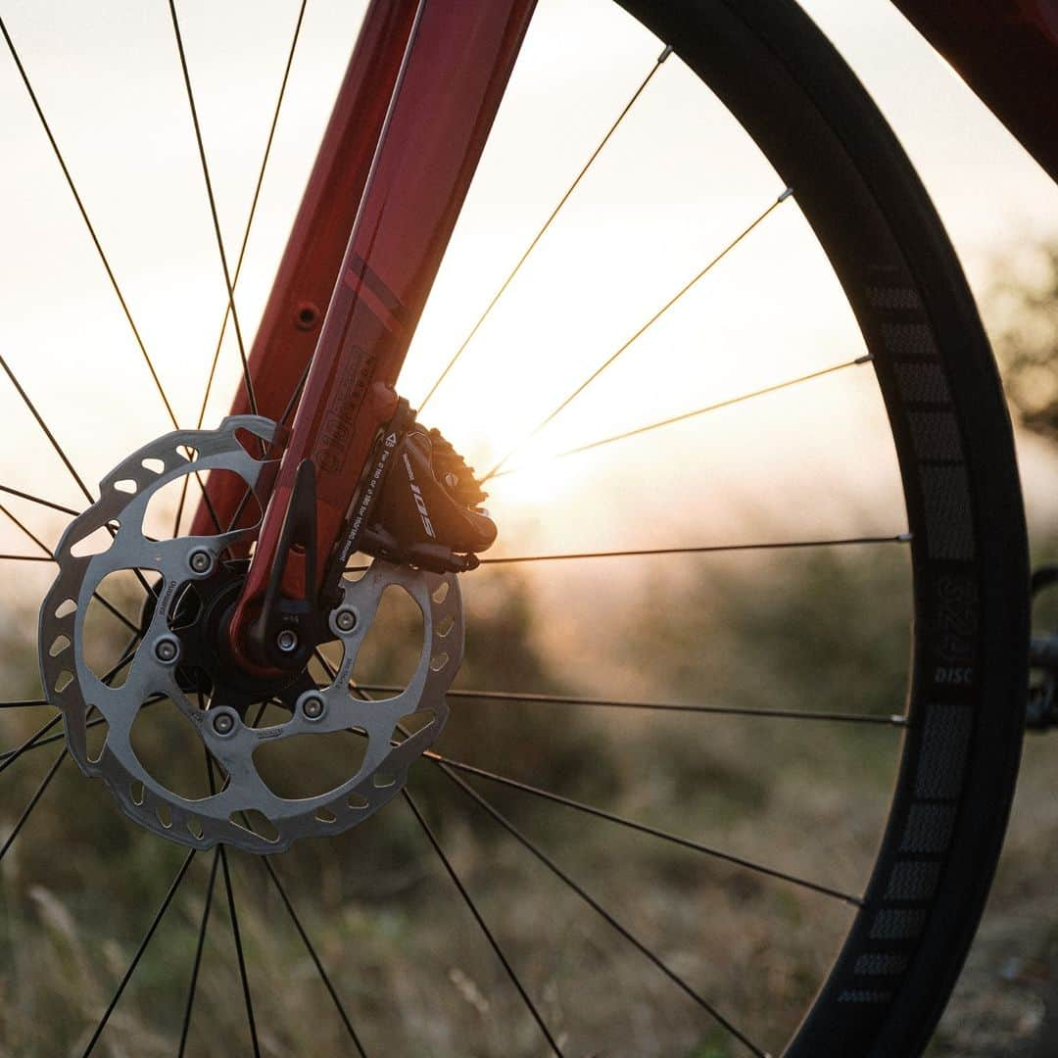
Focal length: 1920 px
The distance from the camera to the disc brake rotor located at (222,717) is 702 mm.
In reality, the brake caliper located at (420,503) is 52 mm wide.
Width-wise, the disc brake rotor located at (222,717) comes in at 154 mm.
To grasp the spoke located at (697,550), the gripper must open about 2 mm.
